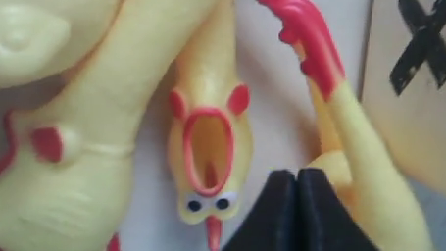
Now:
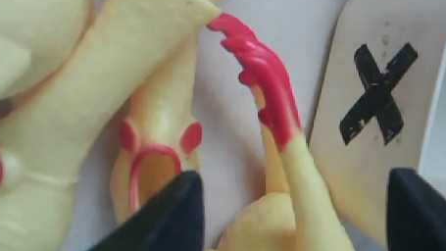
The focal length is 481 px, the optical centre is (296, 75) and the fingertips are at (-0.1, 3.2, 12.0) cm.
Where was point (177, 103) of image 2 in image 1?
[221, 66]
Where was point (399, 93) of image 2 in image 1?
out of view
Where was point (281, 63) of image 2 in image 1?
[317, 11]
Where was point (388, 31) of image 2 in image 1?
out of view
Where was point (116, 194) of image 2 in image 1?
[173, 161]
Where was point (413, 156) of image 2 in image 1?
out of view
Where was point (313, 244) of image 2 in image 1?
[369, 191]
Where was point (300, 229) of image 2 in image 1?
[356, 178]
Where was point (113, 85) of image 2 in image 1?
[153, 51]
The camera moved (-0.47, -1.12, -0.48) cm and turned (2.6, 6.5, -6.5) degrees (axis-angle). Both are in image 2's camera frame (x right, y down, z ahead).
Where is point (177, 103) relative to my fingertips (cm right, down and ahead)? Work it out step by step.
In image 1: (221, 66)
Lens distortion: small
With the camera's turn undone = (221, 66) rotated by (-2.6, -6.5, 6.5) degrees = (164, 76)
Disparity in y = 76 - 103 = -27 px
Pixels from centre = 76 - 75 = 1 px
Depth = (focal length * move down - pixels from centre * move ahead) / disparity = (481 * (-1.12) - 1 * (-0.48)) / (-27) = (-538.72 - (-0.48)) / (-27) = -538.24 / (-27) = 19.9 cm
Right of the camera = (x - centre x) * depth / focal length = (177 - 296) * 19.9 / 481 = -4.9 cm
Down from the camera = (y - centre y) * depth / focal length = (103 - 75) * 19.9 / 481 = 1.2 cm
Offset = (right, down, depth) - fingertips = (-4.9, 1.2, 19.9) - (-0.1, 3.2, 12.0) = (-4.8, -2.0, 7.9) cm
Between the fingers? no
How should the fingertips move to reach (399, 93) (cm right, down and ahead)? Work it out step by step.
In image 1: out of view, so can't triangulate
Estimated depth ~ 23.5 cm
Right of the camera = (x - centre x) * depth / focal length = (399 - 296) * 23.5 / 481 = 5.0 cm
Down from the camera = (y - centre y) * depth / focal length = (93 - 75) * 23.5 / 481 = 0.9 cm
Offset = (right, down, depth) - fingertips = (5.0, 0.9, 23.5) - (-0.1, 3.2, 12.0) = (5.1, -2.3, 11.5) cm
Between the fingers? no
